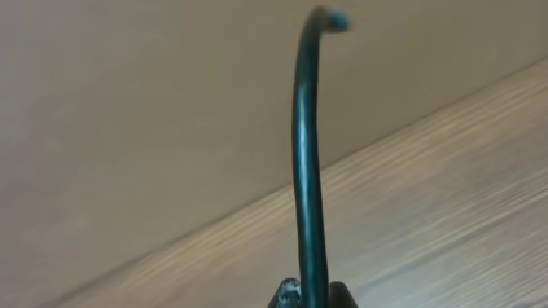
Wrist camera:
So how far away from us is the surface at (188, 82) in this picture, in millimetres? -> about 418 mm
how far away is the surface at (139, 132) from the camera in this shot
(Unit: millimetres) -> about 446 mm
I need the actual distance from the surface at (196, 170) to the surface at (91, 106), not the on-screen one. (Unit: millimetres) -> about 138 mm
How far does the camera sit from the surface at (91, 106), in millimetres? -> about 411 mm
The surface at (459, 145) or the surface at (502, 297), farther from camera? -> the surface at (459, 145)
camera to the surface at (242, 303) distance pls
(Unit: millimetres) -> about 503 mm
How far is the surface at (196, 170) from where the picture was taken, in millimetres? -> about 505 mm
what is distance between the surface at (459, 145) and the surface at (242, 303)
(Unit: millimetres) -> about 326 mm
